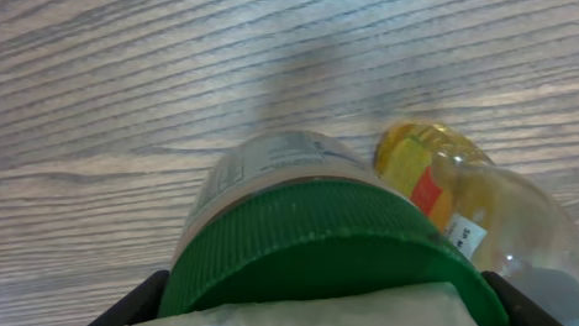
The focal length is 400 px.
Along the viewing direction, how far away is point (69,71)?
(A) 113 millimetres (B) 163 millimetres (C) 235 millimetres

C

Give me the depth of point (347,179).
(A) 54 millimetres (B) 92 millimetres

B

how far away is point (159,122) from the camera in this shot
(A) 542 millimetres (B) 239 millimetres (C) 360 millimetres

B

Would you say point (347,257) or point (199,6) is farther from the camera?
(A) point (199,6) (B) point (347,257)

A

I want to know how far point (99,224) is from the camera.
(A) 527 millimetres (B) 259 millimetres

B

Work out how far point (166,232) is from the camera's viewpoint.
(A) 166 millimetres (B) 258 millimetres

B

